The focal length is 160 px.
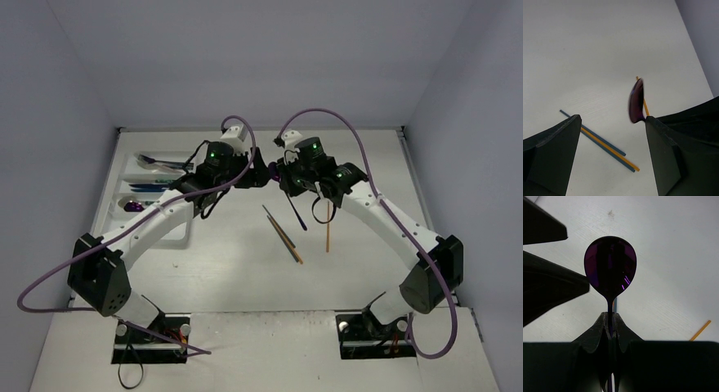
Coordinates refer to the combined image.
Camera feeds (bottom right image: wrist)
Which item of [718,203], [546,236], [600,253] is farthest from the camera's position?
[718,203]

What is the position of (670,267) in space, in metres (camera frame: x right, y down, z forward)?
(0.103, -0.056, 0.343)

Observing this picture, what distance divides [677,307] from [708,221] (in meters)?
0.19

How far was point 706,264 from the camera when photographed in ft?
1.12

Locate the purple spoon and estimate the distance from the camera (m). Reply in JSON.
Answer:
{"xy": [610, 263], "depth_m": 0.118}

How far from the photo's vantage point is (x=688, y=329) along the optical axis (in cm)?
34.3

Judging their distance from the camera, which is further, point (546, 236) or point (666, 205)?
point (666, 205)

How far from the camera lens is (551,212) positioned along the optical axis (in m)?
0.35

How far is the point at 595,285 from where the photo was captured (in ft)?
0.41

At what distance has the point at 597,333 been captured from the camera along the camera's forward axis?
0.09 m

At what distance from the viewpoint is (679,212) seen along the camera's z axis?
1.121 ft

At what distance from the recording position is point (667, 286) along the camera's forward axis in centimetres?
34.4

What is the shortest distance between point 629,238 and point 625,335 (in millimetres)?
293

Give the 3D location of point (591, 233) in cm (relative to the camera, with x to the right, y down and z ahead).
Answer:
(-6.5, -13.3, 34.8)

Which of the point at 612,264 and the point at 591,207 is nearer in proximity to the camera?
the point at 612,264

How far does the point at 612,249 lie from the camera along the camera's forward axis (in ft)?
0.37

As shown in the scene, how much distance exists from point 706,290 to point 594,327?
30.8cm

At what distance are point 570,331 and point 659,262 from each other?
9.55 inches
